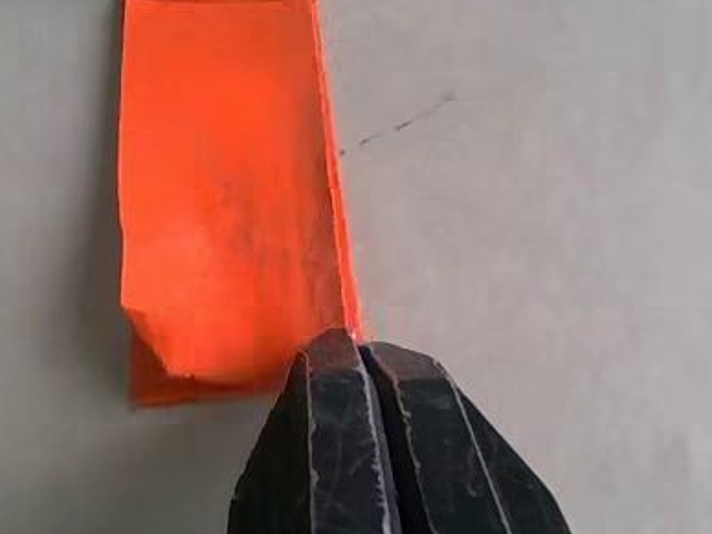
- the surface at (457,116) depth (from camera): 5.2 in.
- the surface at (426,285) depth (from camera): 4.7 in.
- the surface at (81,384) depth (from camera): 4.3 in.
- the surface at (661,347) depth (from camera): 4.6 in.
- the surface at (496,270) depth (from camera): 4.8 in.
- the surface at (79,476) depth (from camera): 4.1 in.
